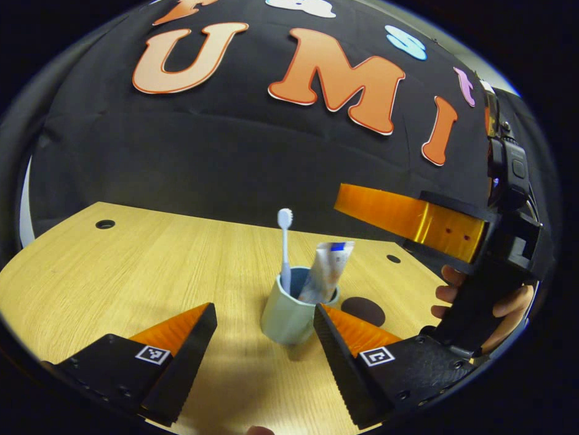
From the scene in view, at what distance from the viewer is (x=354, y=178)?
0.579m

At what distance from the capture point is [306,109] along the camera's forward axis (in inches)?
17.99

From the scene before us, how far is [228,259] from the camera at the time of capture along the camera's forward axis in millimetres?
405

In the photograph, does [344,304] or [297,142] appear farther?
[297,142]

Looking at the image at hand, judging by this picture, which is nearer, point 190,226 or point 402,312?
point 402,312

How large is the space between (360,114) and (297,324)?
0.590 m

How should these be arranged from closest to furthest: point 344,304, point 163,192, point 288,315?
point 288,315 → point 344,304 → point 163,192

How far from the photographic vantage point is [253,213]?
1.910 feet

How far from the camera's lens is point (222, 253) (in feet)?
1.373

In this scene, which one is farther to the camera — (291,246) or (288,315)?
(291,246)

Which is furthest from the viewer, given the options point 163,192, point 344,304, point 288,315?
point 163,192

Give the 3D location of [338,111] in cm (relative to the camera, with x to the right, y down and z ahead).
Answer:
(14.7, -33.4, 46.9)

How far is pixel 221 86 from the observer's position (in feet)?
1.254

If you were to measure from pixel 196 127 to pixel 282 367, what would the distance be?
594 millimetres

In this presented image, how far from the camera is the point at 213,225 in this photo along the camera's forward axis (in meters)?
0.538

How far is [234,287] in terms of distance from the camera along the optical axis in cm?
32.2

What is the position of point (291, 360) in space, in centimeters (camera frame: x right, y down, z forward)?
(1.0, 21.2, 19.4)

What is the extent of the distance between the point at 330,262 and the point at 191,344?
14.9 cm

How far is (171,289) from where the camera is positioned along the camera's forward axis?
25.8cm

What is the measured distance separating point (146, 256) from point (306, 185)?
0.465 meters

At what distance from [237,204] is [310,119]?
34.6cm

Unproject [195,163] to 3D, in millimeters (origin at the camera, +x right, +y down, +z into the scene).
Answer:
(-253, -170, 476)

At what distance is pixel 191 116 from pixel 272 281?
50.1cm
